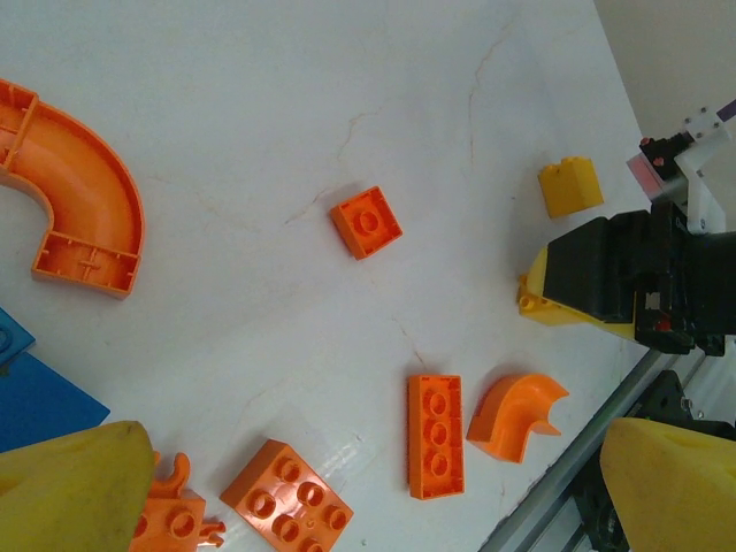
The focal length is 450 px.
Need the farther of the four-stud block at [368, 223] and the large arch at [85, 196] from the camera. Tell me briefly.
Probably the four-stud block.
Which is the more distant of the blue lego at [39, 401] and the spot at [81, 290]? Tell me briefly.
Looks like the spot at [81, 290].
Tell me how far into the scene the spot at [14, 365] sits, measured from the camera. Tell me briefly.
That's 0.134 m.
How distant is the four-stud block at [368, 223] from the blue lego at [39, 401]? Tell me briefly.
Close to 0.168 m.
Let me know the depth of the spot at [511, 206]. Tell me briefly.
It's about 0.346 m away.
